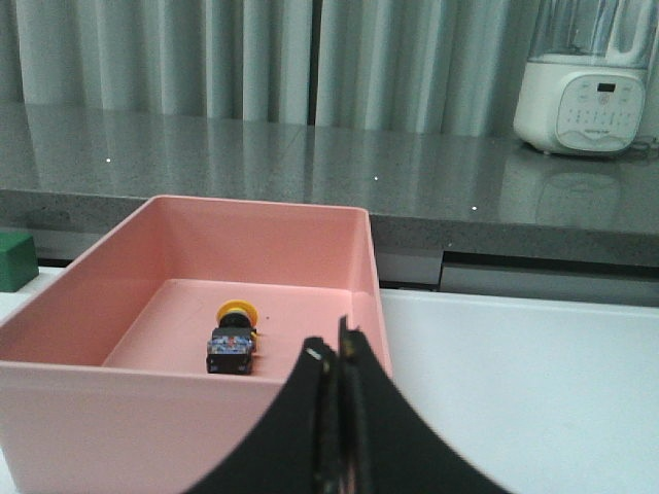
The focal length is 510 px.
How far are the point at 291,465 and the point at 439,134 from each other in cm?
114.9

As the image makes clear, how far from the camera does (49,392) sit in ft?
0.93

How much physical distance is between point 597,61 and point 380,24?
0.43 m

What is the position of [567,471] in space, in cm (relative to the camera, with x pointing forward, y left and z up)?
(36.2, -17.1, -16.8)

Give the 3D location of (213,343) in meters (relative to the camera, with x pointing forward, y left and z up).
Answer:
(0.428, 0.095, -0.091)

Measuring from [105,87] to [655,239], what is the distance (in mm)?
1096

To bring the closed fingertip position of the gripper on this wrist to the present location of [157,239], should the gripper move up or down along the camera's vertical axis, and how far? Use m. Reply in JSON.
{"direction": "up", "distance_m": 0.027}

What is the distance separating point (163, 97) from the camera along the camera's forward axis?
115.7cm

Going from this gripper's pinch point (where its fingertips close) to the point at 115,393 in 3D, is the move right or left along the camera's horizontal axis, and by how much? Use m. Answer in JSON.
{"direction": "left", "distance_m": 0.120}

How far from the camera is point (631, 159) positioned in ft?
3.31

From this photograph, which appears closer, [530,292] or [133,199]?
[133,199]

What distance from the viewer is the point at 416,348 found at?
0.50 meters

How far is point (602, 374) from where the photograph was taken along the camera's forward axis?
477 mm

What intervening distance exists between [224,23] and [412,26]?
1.347 feet

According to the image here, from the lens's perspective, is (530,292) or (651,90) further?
(651,90)

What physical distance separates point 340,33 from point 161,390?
98.5 centimetres

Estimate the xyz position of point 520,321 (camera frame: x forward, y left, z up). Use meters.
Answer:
(0.561, -0.214, -0.095)

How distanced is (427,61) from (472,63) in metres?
0.11

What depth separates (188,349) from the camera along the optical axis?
1.539 feet

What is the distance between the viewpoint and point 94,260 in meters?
0.42

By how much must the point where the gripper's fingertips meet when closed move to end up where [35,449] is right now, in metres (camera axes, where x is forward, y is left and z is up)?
(0.188, 0.176, -0.095)

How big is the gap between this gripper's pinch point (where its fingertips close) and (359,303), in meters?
0.37

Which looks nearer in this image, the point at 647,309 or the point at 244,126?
the point at 647,309

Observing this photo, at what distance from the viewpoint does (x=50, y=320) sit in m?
0.36

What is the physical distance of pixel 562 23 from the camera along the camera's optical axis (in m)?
0.99

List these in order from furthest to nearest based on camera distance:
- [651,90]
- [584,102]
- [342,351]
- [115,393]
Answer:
[651,90] > [584,102] > [115,393] > [342,351]

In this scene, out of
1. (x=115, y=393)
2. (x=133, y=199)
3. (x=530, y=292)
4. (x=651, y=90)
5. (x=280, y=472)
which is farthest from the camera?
(x=651, y=90)
